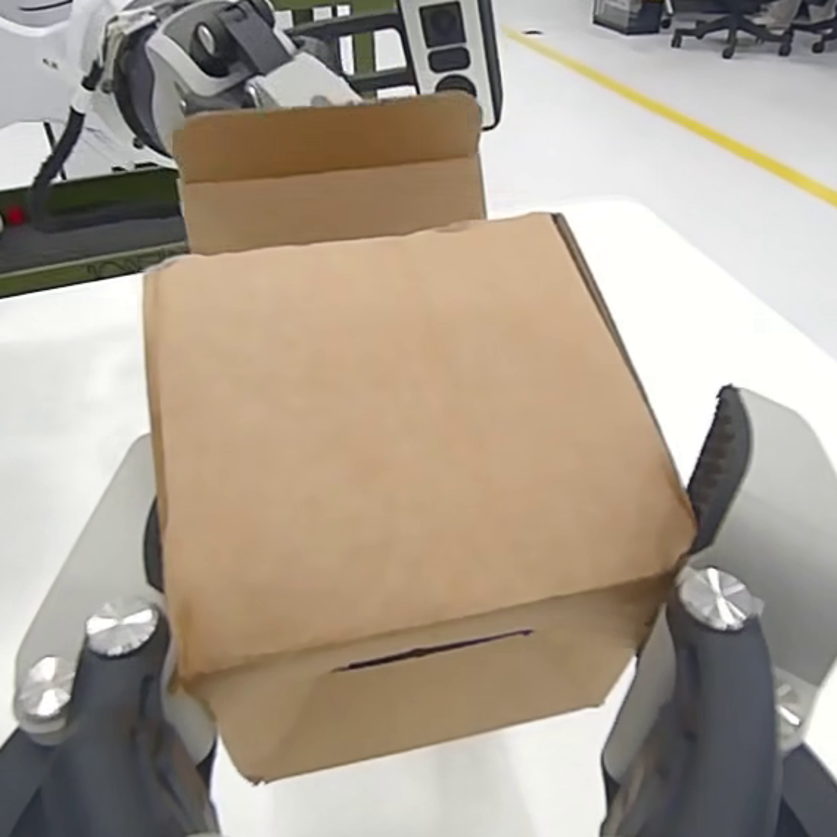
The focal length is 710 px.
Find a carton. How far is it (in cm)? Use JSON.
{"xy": [425, 510], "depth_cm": 10.1}
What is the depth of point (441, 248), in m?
0.128
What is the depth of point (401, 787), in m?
0.253
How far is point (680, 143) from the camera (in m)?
2.968
